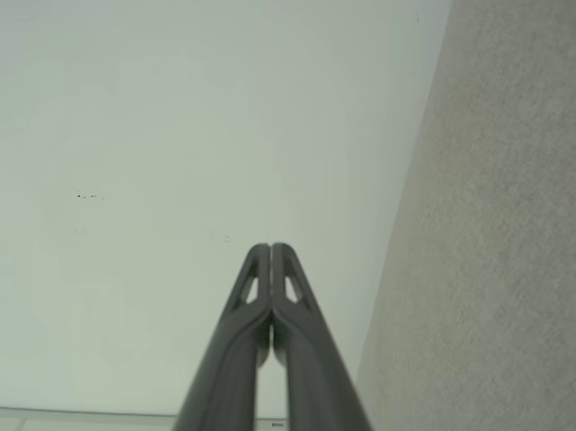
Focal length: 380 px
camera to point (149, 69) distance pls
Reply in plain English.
Looks like 54 centimetres.
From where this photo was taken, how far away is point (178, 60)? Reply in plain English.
About 53 centimetres from the camera.
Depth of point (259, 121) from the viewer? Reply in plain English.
It's 58 centimetres away.
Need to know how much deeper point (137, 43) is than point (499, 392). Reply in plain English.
Estimated 30 centimetres.
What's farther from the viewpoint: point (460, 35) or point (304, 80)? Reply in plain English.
I think point (304, 80).
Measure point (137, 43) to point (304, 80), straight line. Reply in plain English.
About 24 centimetres, straight-line.
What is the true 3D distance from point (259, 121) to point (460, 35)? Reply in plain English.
34 centimetres or so.
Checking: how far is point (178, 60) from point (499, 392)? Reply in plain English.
I get 53 centimetres.
